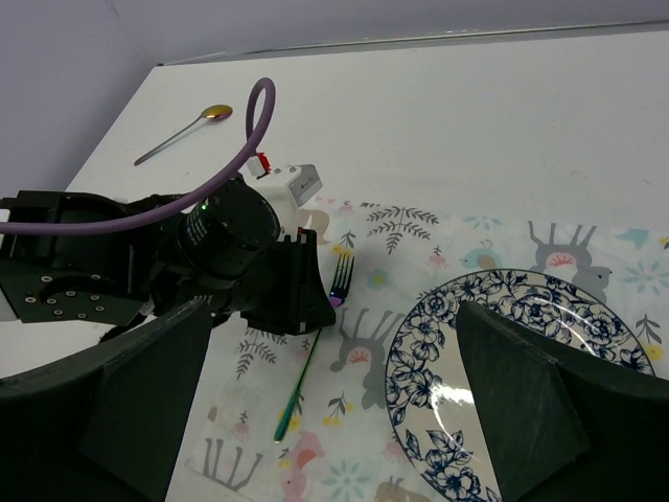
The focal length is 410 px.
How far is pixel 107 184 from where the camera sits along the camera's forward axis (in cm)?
74.8

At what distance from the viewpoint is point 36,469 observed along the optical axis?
0.07 meters

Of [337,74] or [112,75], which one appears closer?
[337,74]

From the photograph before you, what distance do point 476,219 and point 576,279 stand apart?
0.12 metres

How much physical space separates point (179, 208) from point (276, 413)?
10.40 inches

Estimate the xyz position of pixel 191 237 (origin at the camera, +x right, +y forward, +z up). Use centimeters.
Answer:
(-9.1, 27.0, 0.8)

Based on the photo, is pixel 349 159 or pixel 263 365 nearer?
pixel 263 365

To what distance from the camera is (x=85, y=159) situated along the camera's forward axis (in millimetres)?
850

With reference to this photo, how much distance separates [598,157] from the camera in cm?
45.1

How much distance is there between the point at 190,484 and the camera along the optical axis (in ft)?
1.37

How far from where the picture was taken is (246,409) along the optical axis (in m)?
0.44

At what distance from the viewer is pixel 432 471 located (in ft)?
1.11

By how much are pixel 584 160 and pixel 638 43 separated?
20.0 centimetres

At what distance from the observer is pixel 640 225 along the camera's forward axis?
398 millimetres

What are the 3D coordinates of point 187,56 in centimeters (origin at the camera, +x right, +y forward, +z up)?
(-31.9, 90.8, 42.8)

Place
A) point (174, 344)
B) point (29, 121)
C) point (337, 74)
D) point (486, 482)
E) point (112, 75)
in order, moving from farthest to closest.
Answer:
point (112, 75), point (29, 121), point (337, 74), point (486, 482), point (174, 344)

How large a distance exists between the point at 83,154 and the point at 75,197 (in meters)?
0.69
